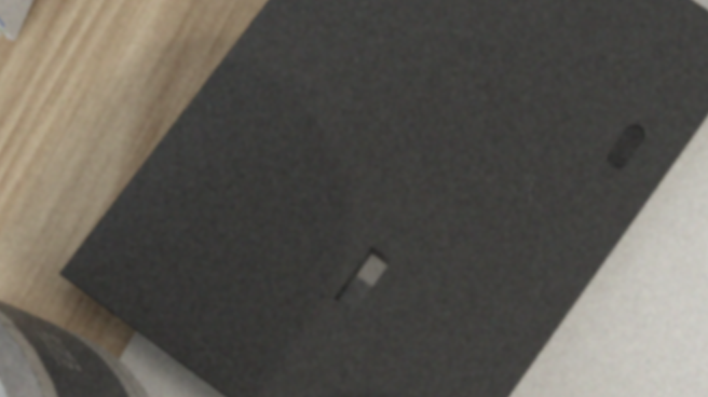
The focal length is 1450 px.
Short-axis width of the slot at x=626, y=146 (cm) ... 0.5
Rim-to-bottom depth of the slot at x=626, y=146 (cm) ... 0.3
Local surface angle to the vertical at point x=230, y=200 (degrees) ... 90
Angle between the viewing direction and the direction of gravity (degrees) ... 11
